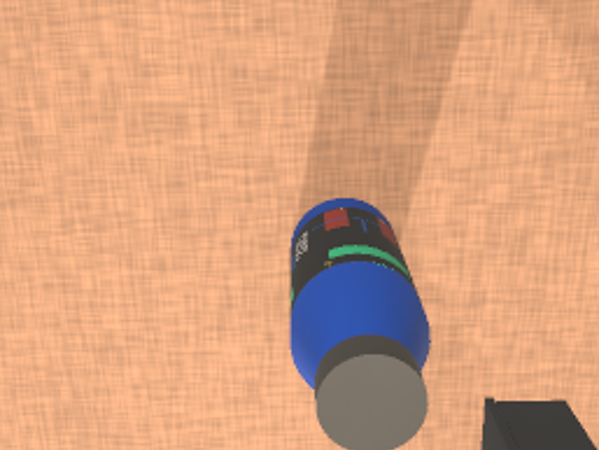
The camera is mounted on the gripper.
Q: I'd like to know the distance between the bottle at (x=357, y=327) and the spot at pixel (x=404, y=245). Give it in cm. Roughly is fine.
A: Around 12 cm.
Q: What's the depth to the spot at pixel (x=38, y=127) in cm? Roughly is fine.
A: The camera is 34 cm from the spot at pixel (x=38, y=127).
Q: The bottle at (x=357, y=327) — depth in cm? Roughly is fine.
A: 24 cm, roughly.
Q: The spot at pixel (x=215, y=395) and the spot at pixel (x=38, y=127): distance in cm? Roughly is fine.
A: Just about 14 cm.
Q: How far back from the lens is the spot at pixel (x=215, y=395) in cm? Roughly is fine.
A: About 37 cm.
Q: Measure the spot at pixel (x=471, y=157) to the spot at pixel (x=434, y=231), straight line. Give it in cm. Roughly is fine.
A: Somewhere around 3 cm.
Q: distance camera the spot at pixel (x=471, y=157)
Give it in cm. Roughly is fine.
A: It's about 34 cm away.
